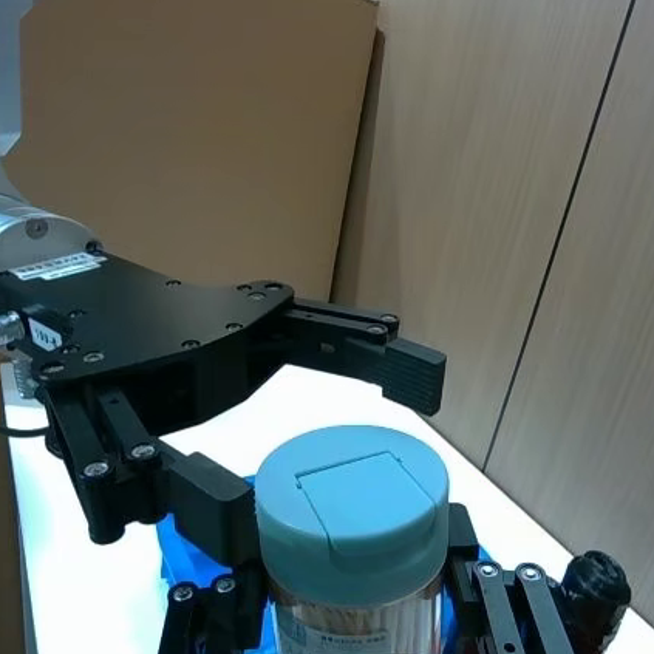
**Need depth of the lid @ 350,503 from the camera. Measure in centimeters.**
13.2

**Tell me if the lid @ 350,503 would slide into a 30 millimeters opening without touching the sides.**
no

